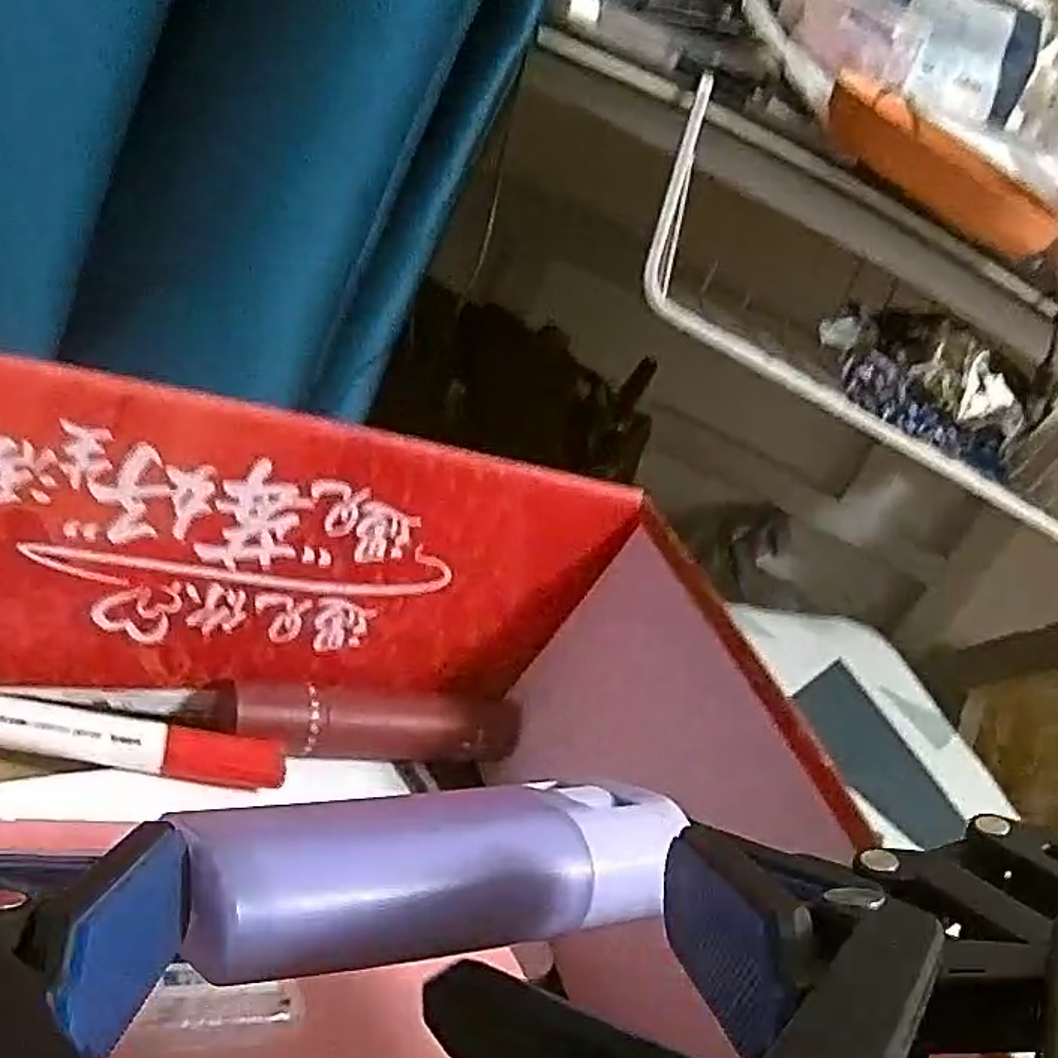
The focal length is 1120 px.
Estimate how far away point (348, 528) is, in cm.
34.0
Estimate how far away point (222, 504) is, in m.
0.323
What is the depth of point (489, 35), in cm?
45.0
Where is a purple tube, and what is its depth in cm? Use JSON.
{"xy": [340, 883], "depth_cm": 14.9}
